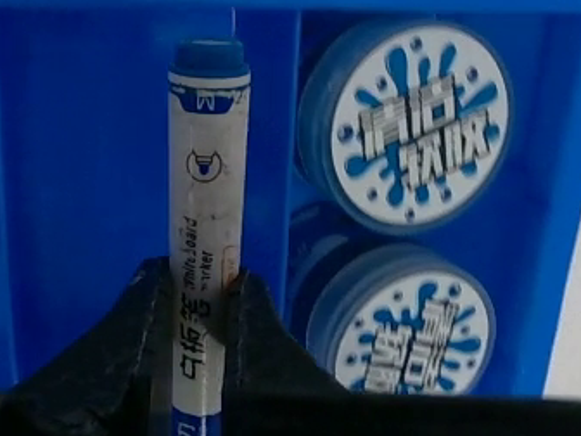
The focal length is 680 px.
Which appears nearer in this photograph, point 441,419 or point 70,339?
point 441,419

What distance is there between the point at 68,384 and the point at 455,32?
0.499 ft

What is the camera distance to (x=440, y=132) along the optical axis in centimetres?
20.2

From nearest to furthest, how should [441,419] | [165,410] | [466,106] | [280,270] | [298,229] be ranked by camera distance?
[441,419], [165,410], [466,106], [280,270], [298,229]

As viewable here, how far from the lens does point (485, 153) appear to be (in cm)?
21.1

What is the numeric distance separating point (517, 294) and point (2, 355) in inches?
7.38

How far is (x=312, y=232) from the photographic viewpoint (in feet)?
0.806

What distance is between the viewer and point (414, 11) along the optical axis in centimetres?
17.9

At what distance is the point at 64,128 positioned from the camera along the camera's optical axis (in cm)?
22.8

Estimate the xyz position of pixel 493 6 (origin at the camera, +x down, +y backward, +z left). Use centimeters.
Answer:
(-5.7, -18.6, -5.4)

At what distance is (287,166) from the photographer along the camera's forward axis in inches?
8.58

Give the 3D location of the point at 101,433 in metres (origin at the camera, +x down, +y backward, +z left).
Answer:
(0.018, -0.057, 0.016)

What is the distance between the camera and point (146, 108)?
0.776 feet

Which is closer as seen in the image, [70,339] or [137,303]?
[137,303]

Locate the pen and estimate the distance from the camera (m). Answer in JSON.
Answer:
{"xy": [204, 166], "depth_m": 0.124}

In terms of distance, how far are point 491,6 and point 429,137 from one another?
0.129ft

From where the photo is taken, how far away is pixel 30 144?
0.226 meters

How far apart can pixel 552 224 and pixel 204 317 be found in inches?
5.25
